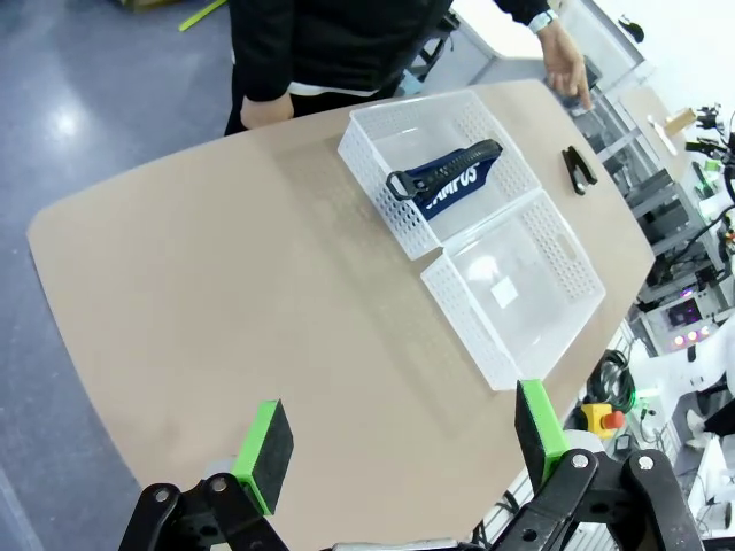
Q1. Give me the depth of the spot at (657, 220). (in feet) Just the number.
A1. 7.3

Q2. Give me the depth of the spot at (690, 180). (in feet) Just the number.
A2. 6.3

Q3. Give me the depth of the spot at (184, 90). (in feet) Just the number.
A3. 5.1

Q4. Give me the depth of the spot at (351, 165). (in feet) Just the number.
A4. 1.9

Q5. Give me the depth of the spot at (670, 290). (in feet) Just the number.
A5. 7.1

